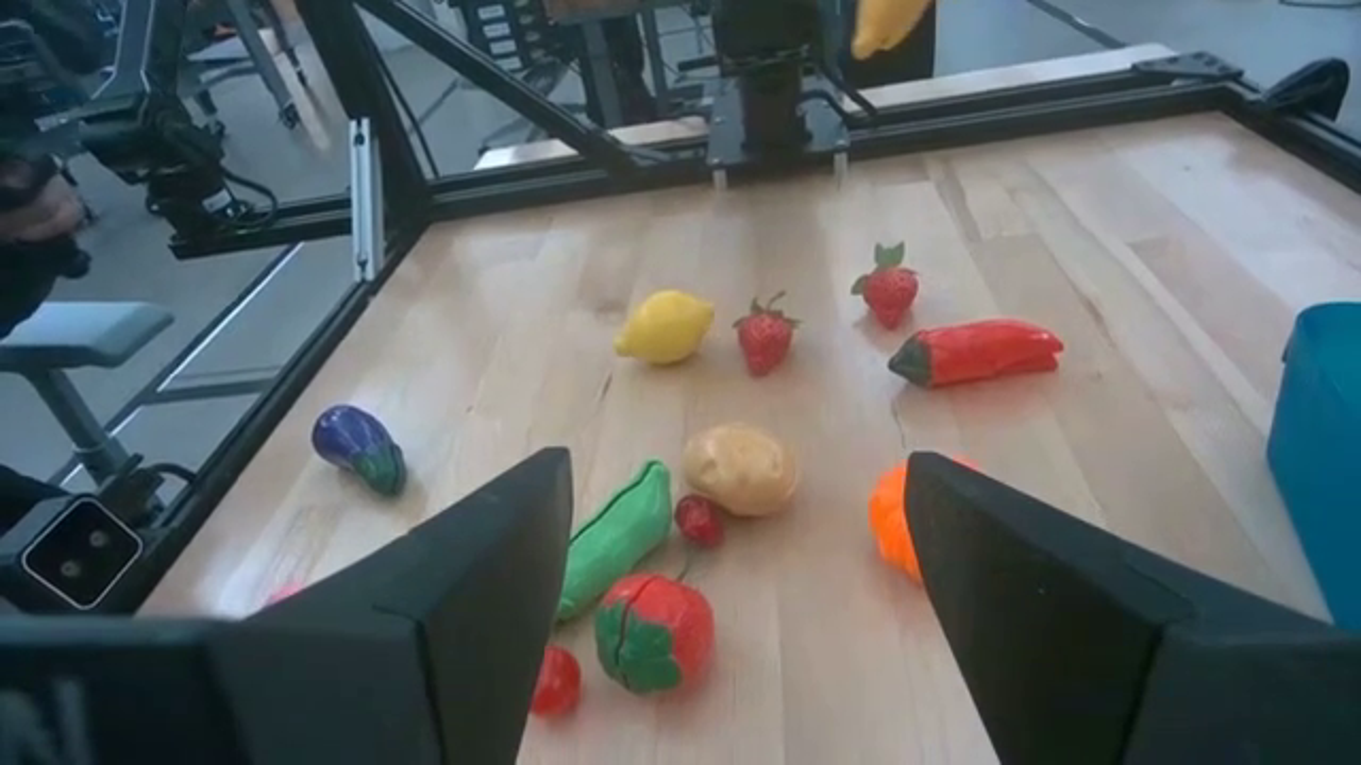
Input: Quick one: is the eggplant under 1.3 cm wide?
Output: nope
